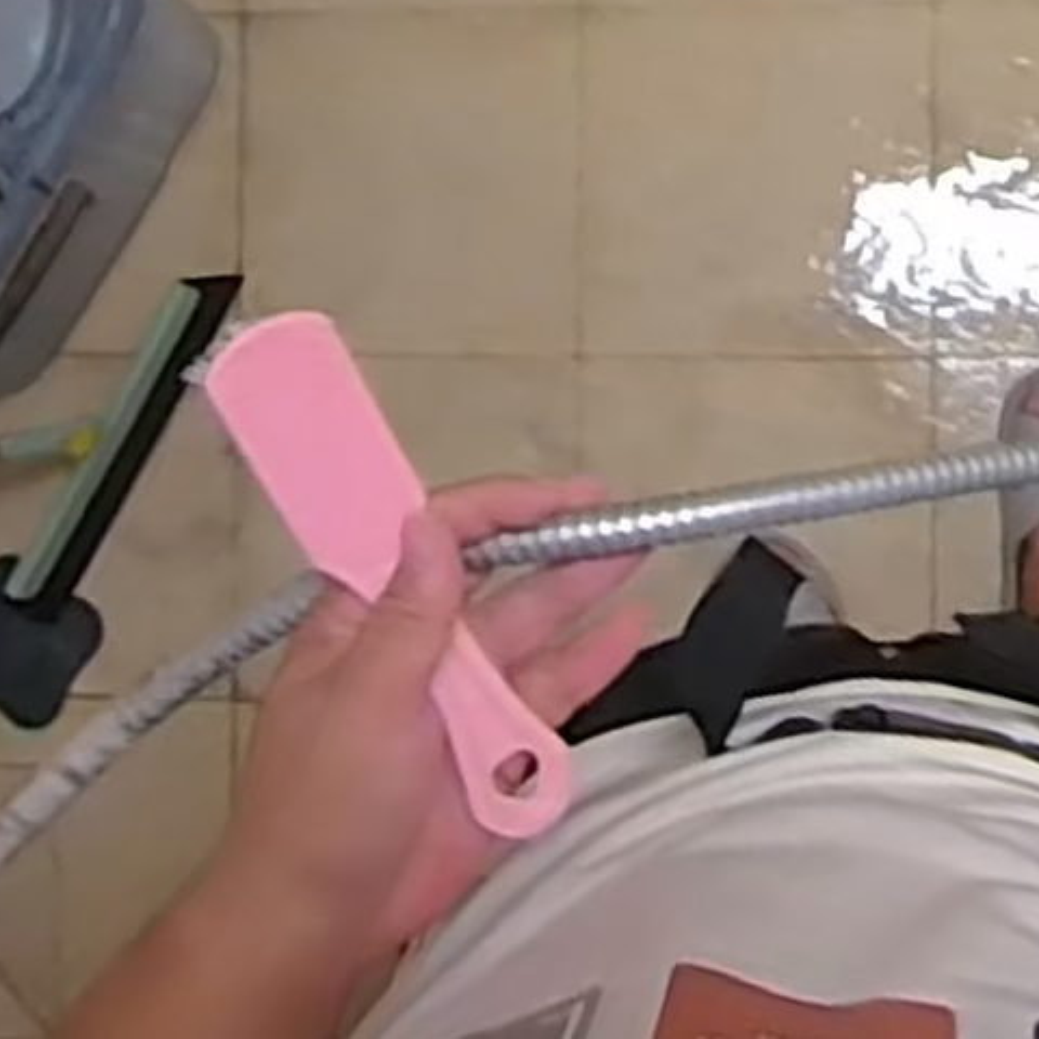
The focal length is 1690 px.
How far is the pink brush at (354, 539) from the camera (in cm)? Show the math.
Edge pixels: (248, 324), (532, 837)
True size across the line of sight ≈ 15.4 cm
Apparent size = √((532 − 248)² + (837 − 324)²) = 586 px
Depth = focal length × true size / apparent size = 1690 × 15.4 / 586 = 44.4 cm
